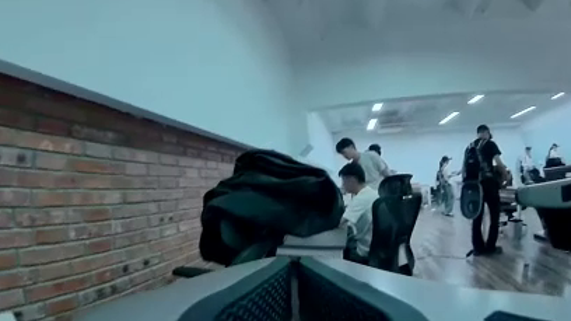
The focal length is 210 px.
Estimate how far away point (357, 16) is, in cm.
244.5
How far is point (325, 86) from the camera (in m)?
2.83
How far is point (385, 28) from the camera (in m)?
2.62
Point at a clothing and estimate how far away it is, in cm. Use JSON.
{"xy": [268, 203], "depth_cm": 44.6}
